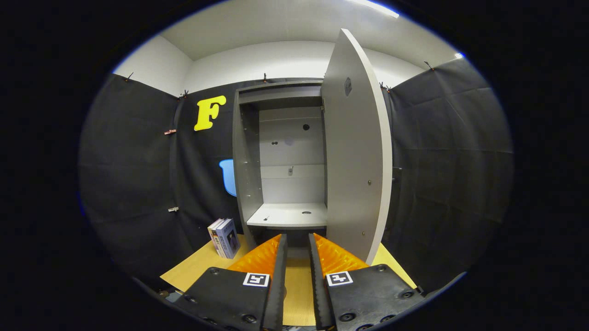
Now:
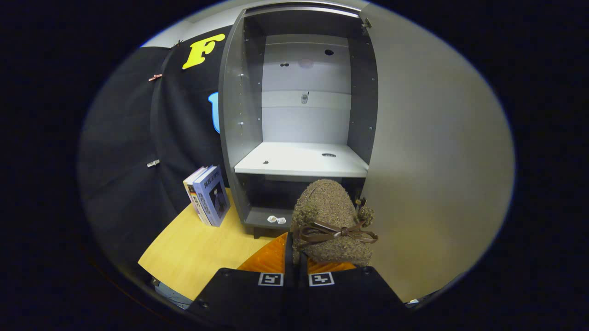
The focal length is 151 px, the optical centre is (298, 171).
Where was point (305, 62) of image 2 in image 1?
[289, 139]
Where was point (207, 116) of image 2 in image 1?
[219, 179]
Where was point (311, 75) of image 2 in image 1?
[294, 151]
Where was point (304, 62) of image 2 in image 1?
[288, 140]
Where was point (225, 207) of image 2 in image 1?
[237, 246]
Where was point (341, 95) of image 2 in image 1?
[316, 166]
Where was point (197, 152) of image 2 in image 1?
[212, 207]
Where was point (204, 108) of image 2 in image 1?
[216, 172]
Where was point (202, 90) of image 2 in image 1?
[214, 156]
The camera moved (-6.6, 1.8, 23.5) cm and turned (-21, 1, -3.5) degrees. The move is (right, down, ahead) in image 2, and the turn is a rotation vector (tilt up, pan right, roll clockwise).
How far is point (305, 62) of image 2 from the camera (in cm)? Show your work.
Same point in image 1: (289, 139)
Lens distortion: too large to triangulate
Depth by eye ≈ 42.5 cm
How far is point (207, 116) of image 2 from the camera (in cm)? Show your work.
Same point in image 1: (219, 179)
Lens distortion: too large to triangulate
Depth by eye ≈ 61.1 cm
